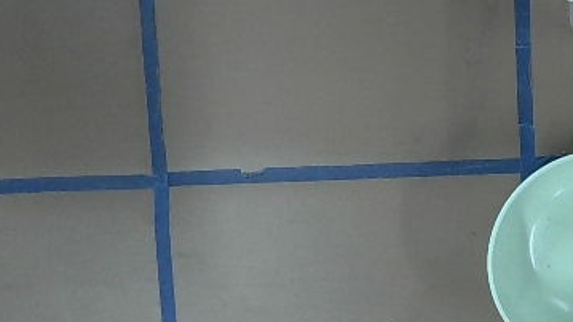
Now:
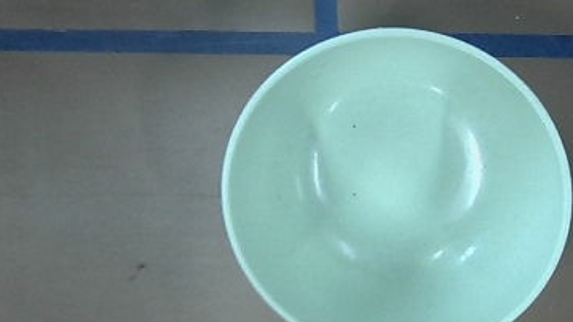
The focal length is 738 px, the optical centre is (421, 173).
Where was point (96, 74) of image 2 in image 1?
[372, 193]
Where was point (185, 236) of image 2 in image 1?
[427, 304]
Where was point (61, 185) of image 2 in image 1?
[341, 272]
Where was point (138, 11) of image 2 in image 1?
[403, 150]
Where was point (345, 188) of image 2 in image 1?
[542, 262]
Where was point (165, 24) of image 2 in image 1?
[421, 158]
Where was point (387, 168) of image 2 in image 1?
[571, 246]
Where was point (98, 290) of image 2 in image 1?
out of view
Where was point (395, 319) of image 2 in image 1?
out of view
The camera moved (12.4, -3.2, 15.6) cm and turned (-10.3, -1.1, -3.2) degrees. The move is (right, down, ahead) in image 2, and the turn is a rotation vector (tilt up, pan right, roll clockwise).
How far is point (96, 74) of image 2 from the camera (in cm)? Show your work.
Same point in image 1: (372, 193)
Lens distortion: small
With the camera's turn undone = (372, 193) rotated by (10.3, 1.1, 3.2) degrees = (388, 57)
Parallax in x = 388 - 96 = 292 px
Pixels from centre = 388 - 421 = -33 px
Depth = (focal length * move right - pixels from centre * move ahead) / parallax = (738 * 12.4 - (-33) * 15.6) / 292 = (9151.2 - (-514.8)) / 292 = 9666 / 292 = 33.1 cm
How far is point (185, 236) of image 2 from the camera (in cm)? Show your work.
Same point in image 1: (427, 304)
Lens distortion: small
With the camera's turn undone = (427, 304) rotated by (10.3, 1.1, 3.2) degrees = (437, 171)
Parallax in x = 437 - 185 = 252 px
Pixels from centre = 437 - 421 = 16 px
Depth = (focal length * move right - pixels from centre * move ahead) / parallax = (738 * 12.4 - 16 * 15.6) / 252 = (9151.2 - 249.6) / 252 = 8901.6 / 252 = 35.3 cm
